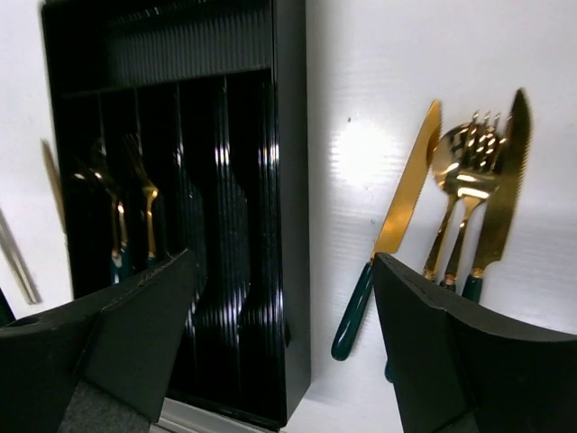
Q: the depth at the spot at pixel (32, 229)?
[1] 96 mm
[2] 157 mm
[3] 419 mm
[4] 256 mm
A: 3
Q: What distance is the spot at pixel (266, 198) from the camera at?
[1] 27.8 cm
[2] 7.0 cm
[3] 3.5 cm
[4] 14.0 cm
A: 1
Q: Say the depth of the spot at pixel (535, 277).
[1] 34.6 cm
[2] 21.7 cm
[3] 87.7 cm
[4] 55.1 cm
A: 2
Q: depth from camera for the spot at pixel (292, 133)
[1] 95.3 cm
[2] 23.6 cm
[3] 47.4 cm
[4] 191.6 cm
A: 2
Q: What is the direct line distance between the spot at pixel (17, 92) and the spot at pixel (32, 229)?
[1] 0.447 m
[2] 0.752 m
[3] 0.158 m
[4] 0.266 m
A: 3
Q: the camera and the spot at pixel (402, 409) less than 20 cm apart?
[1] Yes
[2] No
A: 1
